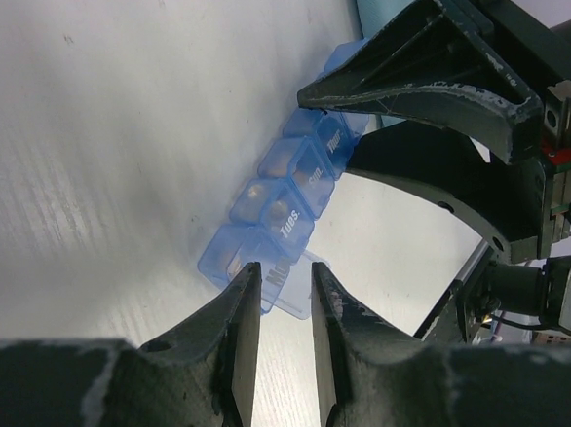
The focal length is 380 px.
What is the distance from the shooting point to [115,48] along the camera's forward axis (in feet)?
0.460

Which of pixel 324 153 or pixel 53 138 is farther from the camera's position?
pixel 324 153

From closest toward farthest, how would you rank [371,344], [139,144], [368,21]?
[371,344], [139,144], [368,21]

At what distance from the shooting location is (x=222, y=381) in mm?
60

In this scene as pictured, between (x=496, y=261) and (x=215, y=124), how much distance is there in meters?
0.468

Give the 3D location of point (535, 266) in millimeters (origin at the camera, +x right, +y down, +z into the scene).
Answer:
(312, 67, 465)

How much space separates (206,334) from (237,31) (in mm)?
153

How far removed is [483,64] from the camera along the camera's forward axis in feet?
0.429

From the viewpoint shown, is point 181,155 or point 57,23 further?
point 181,155

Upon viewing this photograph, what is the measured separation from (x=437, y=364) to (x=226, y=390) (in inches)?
1.74

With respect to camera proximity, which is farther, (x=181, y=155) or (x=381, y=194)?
(x=381, y=194)

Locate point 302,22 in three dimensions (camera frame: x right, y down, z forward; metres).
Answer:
(0.010, -0.109, 0.218)

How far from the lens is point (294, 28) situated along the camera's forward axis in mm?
213

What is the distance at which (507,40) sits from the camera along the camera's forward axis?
5.58 inches

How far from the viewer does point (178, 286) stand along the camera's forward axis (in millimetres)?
163

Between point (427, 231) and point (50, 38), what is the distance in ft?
1.082

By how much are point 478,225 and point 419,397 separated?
15.8 cm

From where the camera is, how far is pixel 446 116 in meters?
0.142

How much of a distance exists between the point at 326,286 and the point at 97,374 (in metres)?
0.084

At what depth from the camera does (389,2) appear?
0.819 ft

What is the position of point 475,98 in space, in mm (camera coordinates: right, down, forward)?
(63, -38, 124)

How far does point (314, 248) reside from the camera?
23.3 centimetres

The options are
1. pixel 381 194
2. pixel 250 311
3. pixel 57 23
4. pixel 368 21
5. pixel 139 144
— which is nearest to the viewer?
pixel 250 311
